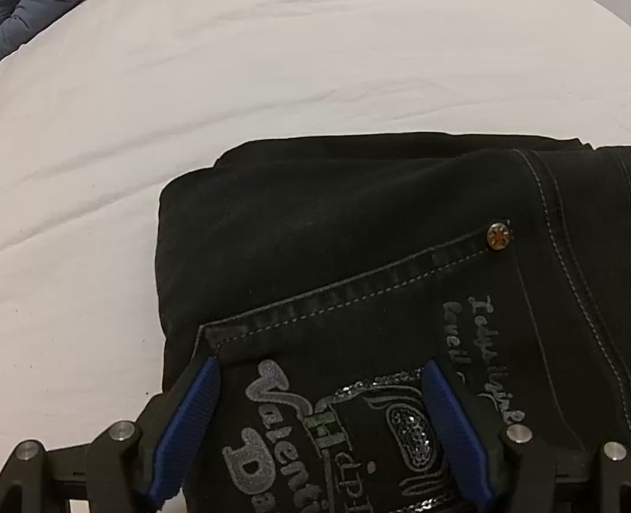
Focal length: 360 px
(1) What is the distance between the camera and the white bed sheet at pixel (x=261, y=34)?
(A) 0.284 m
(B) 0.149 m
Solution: (A) 0.284 m
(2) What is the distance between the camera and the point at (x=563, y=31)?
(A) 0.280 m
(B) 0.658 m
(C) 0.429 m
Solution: (A) 0.280 m
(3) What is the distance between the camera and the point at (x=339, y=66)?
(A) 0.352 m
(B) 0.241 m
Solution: (B) 0.241 m
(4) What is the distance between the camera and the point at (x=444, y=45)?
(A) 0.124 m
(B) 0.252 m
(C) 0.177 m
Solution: (B) 0.252 m
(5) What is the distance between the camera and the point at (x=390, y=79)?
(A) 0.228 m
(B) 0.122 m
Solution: (A) 0.228 m
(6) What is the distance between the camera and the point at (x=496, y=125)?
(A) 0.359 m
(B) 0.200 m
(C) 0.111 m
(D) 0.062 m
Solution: (B) 0.200 m
